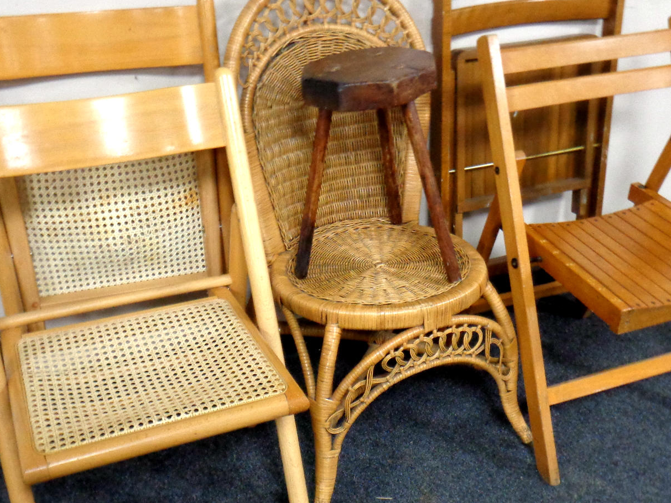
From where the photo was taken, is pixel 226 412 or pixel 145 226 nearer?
pixel 226 412

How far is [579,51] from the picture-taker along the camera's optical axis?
4.98ft

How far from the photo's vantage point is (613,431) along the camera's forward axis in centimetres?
170

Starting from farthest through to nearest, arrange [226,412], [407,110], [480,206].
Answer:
[480,206], [407,110], [226,412]

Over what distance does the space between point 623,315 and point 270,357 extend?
0.63 m

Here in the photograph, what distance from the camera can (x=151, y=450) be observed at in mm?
1055

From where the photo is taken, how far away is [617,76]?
156 centimetres

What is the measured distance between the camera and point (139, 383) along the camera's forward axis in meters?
1.20

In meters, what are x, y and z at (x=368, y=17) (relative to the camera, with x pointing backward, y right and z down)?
(-1.67, 0.07, -0.50)

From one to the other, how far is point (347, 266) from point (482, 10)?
0.70m

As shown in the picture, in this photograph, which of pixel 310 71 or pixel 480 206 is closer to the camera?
pixel 310 71

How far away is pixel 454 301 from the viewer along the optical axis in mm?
1424

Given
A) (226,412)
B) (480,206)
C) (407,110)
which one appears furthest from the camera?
(480,206)

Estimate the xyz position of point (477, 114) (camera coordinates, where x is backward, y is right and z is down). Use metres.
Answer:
(-1.90, 0.35, -0.34)

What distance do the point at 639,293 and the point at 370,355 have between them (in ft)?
1.67

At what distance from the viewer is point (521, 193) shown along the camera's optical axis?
196cm

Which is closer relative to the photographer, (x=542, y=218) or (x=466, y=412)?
(x=466, y=412)

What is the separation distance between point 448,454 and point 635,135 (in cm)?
117

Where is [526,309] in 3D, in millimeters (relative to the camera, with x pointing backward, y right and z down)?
(-1531, 390, 120)

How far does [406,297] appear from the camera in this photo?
1422mm

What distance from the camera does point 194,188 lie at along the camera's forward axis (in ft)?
5.14

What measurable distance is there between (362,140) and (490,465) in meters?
0.78

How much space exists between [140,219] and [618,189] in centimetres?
148
